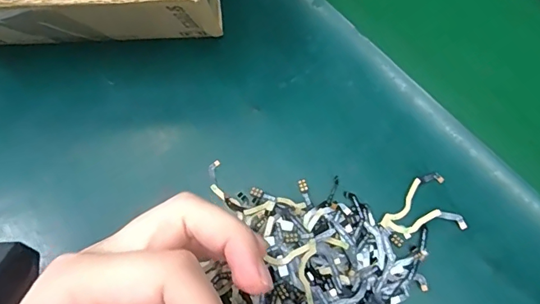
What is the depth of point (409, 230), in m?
0.262
